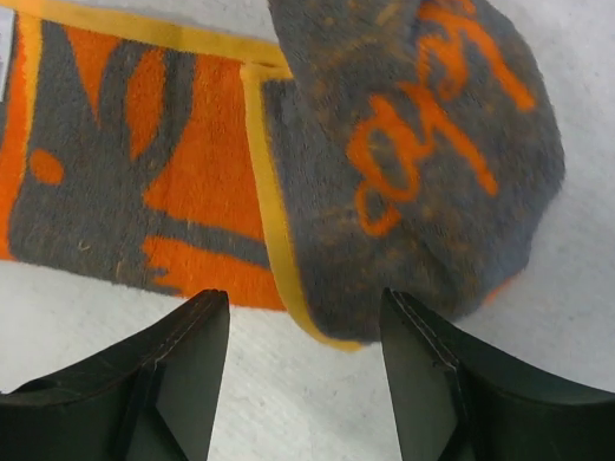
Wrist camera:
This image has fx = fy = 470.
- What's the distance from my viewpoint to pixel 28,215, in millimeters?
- Looks like 243 millimeters.
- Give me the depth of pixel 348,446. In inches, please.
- It's about 8.9 inches away.
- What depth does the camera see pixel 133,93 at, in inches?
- 8.3 inches.
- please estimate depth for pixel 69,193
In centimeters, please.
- Roughly 23.9 centimeters.
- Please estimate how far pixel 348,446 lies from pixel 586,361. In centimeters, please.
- Close to 11.4 centimeters.
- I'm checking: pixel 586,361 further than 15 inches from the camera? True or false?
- False
